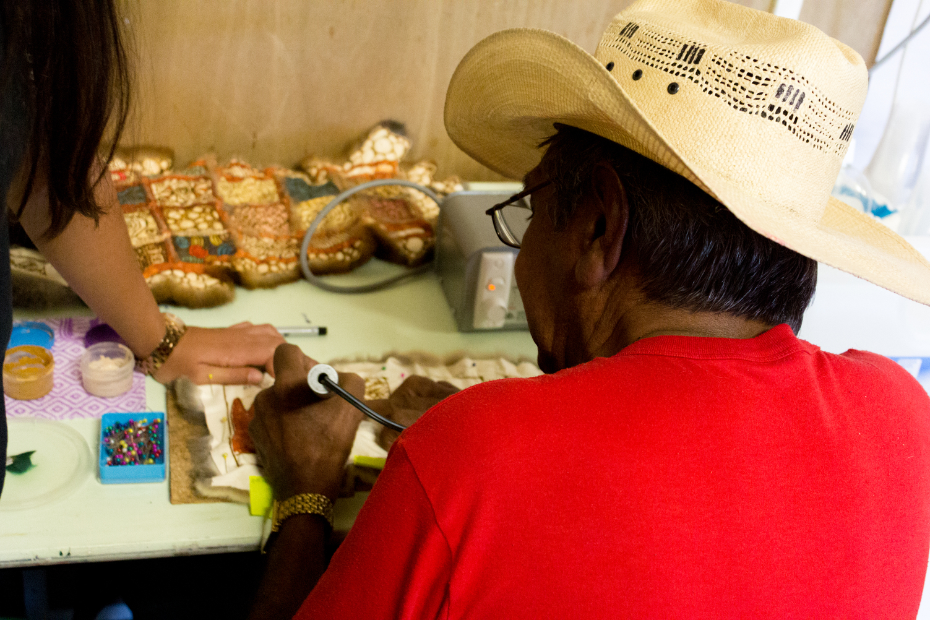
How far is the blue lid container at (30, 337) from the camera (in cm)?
114.4
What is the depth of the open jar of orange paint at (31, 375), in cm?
103.7
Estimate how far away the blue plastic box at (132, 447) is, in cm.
92.9
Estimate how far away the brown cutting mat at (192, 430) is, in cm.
97.8
